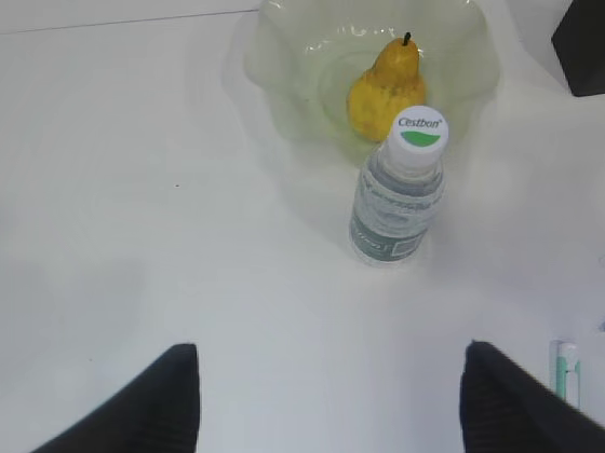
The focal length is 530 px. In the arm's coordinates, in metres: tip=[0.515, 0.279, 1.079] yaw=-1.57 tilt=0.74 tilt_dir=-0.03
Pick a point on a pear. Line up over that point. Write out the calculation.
Pear: at (386, 92)
Going straight down, the gripper lands at: (315, 427)
Offset right in the image ~ 0.054 m
Offset up in the image ~ 0.256 m
Image right, in the arm's axes = (cos(yaw), sin(yaw)) = (cos(-1.57), sin(-1.57)) = (0.001, -1.000)
Image up, in the arm's axes = (-sin(yaw), cos(yaw)) = (1.000, 0.001)
Move = offset right * image right + offset up * image up = 0.054 * (0.001, -1.000) + 0.256 * (1.000, 0.001) = (0.256, -0.054) m
New position = tip + move = (0.515, 0.279) + (0.256, -0.054) = (0.771, 0.225) m
Distance to move = sqrt(0.256**2 + (-0.054)**2) = 0.262 m
Lined up before moving (within 0.02 m)? 0.262 >= 0.02, so no
